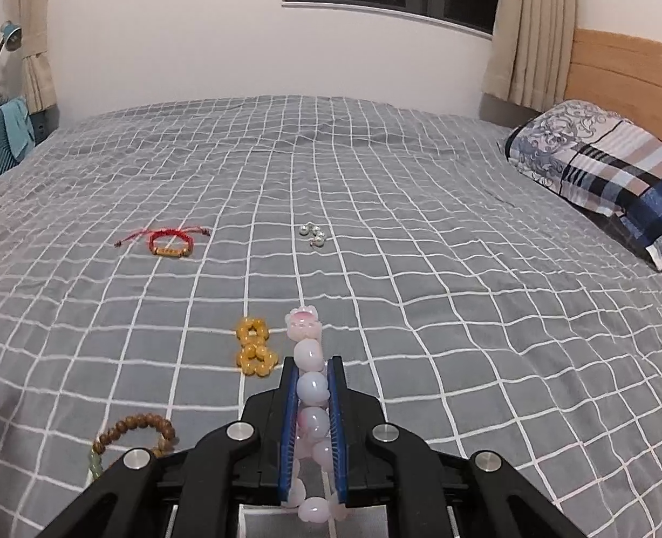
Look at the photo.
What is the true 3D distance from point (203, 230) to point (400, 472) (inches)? Best guess: 15.0 inches.
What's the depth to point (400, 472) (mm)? It's roughly 59 millimetres from the lens.
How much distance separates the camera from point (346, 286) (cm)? Depth: 31.7 centimetres.
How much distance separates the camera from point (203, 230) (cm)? 38.7 centimetres or so.
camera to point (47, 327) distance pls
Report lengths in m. Approximately 0.229 metres.
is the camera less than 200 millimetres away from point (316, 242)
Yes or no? No
